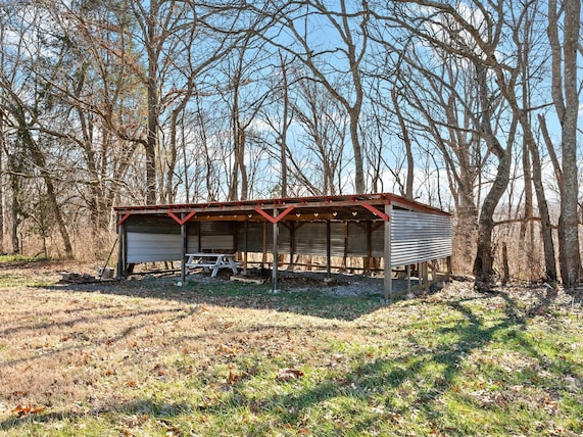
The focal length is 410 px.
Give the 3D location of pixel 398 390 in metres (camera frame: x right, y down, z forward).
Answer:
(0.94, 1.51, 3.61)

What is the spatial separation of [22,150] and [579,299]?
19.6 metres

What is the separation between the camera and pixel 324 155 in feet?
71.5

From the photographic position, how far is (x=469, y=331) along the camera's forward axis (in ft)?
19.2

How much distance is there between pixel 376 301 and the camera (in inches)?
328

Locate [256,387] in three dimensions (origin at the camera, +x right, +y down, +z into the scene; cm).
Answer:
(-31, 152, 367)

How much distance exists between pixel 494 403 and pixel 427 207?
7.76m

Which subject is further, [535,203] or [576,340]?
[535,203]

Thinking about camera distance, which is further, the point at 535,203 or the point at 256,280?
the point at 535,203

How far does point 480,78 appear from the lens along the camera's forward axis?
42.5 ft

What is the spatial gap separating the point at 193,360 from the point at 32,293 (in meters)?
6.73

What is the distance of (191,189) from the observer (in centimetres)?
2396

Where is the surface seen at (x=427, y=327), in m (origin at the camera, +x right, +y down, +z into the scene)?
(1.98, 1.59, 6.04)

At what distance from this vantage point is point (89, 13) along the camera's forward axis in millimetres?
14429

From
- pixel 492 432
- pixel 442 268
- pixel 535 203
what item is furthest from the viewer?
pixel 535 203

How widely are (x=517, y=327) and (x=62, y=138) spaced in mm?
17456

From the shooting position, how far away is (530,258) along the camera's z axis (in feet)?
38.9

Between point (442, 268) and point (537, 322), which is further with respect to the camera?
point (442, 268)

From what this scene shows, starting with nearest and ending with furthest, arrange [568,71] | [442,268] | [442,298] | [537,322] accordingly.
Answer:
[537,322], [442,298], [568,71], [442,268]

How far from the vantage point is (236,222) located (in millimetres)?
15126

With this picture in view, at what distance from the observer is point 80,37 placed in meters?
14.2

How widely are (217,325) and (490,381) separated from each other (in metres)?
3.57

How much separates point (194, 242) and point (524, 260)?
1067 centimetres
